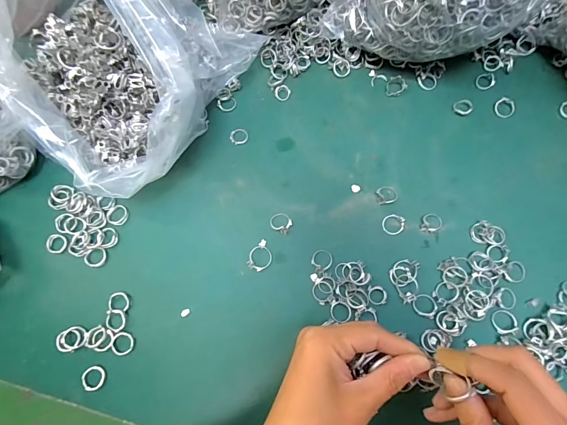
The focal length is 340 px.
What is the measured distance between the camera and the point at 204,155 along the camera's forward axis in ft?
1.307

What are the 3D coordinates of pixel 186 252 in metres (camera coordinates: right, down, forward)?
(-0.102, 0.042, 0.362)

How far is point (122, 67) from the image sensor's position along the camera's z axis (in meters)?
0.341

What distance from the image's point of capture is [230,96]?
41.8cm

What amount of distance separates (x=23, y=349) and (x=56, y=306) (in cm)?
4.7

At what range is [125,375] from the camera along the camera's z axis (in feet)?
1.066

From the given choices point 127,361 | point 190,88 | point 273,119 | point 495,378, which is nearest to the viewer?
point 495,378

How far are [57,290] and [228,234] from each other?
0.182 metres

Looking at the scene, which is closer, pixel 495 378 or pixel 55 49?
pixel 495 378

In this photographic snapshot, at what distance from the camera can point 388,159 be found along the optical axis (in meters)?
0.389

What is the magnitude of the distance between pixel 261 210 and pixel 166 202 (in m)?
0.105

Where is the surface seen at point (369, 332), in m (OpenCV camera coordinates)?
(0.056, 0.078, 0.224)

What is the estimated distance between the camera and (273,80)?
16.72 inches

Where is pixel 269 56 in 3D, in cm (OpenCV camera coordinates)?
(-1.8, -19.9, 43.7)

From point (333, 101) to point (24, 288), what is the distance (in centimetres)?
39.5

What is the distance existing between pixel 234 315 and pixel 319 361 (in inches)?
5.96

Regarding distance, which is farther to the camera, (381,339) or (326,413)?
(381,339)

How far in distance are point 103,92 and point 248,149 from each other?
155 millimetres

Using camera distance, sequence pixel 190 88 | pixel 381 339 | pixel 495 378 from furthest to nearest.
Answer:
pixel 190 88 > pixel 381 339 > pixel 495 378

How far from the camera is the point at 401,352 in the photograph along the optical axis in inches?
8.77

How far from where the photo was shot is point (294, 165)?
390 mm

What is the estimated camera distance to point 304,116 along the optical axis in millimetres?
407

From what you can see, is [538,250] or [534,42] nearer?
[538,250]
